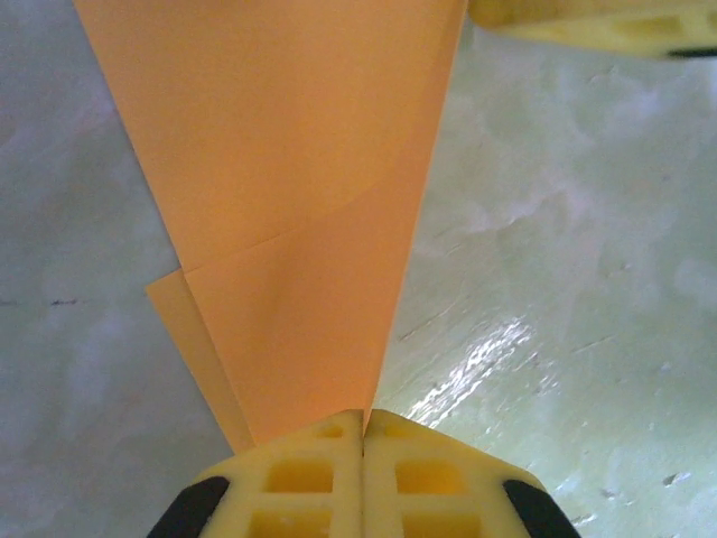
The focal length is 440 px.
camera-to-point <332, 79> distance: 10.9 centimeters
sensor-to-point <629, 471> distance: 12.4 centimeters
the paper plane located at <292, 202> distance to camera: 10.7 centimeters
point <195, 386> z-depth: 10.4 centimeters
